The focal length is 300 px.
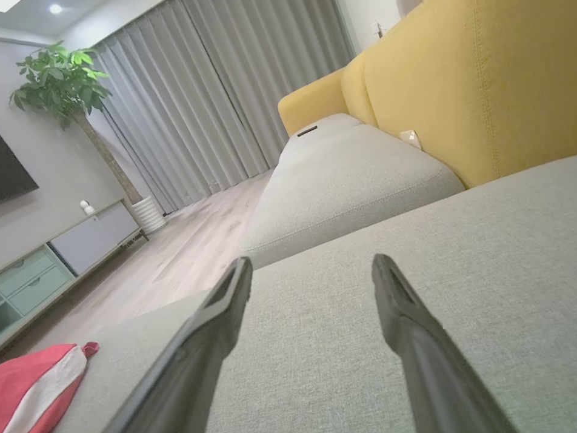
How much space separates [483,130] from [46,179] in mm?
3381

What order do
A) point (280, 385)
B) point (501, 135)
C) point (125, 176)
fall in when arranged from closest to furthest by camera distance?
point (280, 385) < point (501, 135) < point (125, 176)

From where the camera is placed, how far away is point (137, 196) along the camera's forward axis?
347.9 cm

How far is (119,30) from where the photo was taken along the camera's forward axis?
3.508 m

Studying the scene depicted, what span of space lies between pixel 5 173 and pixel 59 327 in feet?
4.343

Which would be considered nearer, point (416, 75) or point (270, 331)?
point (270, 331)

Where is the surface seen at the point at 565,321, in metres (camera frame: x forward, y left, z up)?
(0.185, -0.193, -0.072)

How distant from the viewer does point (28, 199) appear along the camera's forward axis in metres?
2.546

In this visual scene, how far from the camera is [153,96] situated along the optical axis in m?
3.718

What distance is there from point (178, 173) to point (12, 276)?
2356mm

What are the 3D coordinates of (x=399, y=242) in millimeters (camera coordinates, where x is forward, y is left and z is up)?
(369, -140, -33)

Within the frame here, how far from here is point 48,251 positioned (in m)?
2.155

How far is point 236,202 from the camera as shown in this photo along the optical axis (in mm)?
2976

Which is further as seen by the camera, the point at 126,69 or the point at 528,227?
the point at 126,69

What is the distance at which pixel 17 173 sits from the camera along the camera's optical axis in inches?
96.94

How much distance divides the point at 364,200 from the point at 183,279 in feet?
4.492

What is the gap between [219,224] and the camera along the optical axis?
2.496m

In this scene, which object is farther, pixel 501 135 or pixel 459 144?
pixel 459 144

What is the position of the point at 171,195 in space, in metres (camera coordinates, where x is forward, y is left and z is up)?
(4.135, 1.555, 0.272)

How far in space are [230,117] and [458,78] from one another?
136.16 inches

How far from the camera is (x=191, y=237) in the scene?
2.525 m

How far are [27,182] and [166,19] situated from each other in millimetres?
2214

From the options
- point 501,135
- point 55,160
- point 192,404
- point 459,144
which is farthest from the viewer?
point 55,160
